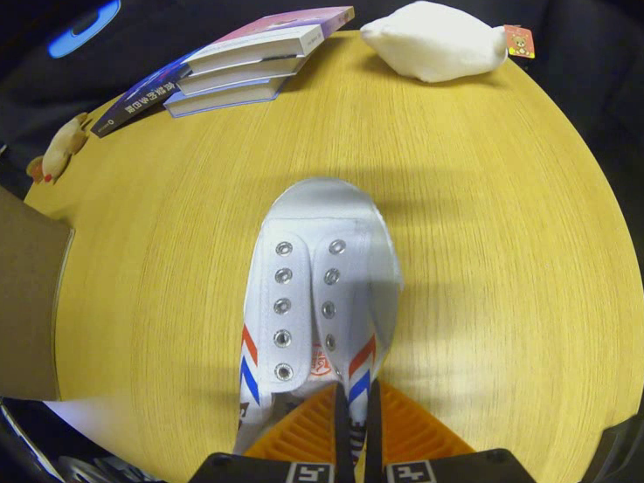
(1) Compute the norm of the vector from the white canvas shoe seen at [318, 272] to the wooden table seen at [493, 237]. Round it.
Solution: 14 cm
(2) Report the depth value at the white canvas shoe seen at [318, 272]. Round it.
Solution: 15 cm
(3) If you measured from the camera, would the surface at [554, 231] or the surface at [211, 116] be closer?
Solution: the surface at [554, 231]
